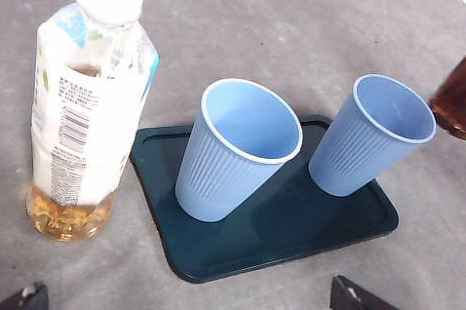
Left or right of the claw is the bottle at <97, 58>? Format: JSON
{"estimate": "left"}
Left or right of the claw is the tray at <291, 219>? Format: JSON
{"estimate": "right"}
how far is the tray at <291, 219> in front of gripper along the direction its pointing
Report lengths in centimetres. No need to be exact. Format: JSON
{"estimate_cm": 28}
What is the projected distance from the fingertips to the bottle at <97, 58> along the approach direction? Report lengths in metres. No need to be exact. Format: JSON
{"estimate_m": 0.13}
